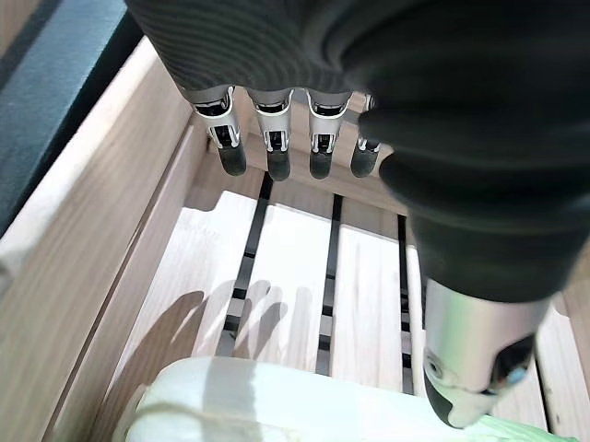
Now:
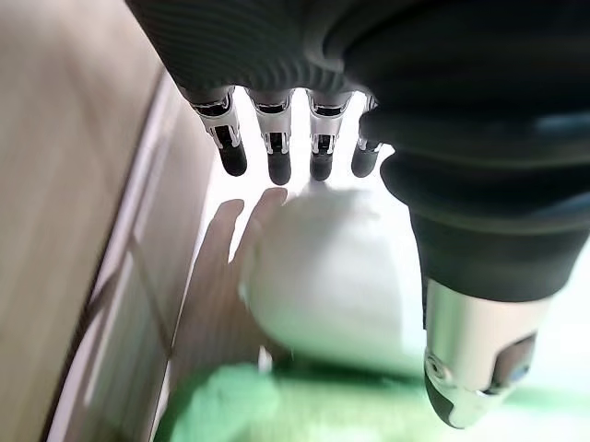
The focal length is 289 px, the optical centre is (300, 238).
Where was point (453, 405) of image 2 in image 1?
on the gripper
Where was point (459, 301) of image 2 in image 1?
on the gripper
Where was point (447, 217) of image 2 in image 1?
on the gripper
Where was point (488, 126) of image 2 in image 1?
on the gripper
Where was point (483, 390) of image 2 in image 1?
on the gripper
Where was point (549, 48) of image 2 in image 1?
on the gripper
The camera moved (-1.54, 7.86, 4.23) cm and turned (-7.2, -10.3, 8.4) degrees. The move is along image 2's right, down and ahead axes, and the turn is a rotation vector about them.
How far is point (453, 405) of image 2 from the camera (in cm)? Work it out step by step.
In image 1: it moves with the camera, so can't triangulate
Estimated depth: about 8.5 cm
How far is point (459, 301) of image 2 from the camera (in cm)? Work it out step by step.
In image 1: it moves with the camera, so can't triangulate
Estimated depth: about 6.9 cm
